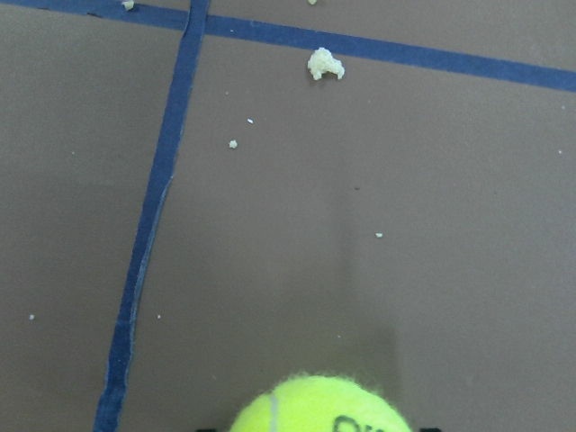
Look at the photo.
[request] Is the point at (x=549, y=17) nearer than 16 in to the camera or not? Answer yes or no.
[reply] Yes.
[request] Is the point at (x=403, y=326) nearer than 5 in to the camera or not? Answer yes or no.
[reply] No.
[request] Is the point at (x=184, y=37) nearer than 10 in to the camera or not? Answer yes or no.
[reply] Yes.
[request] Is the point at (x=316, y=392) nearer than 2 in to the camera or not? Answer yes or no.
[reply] No.
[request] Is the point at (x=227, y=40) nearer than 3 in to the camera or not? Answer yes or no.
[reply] No.
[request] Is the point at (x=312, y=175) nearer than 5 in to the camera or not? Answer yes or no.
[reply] No.
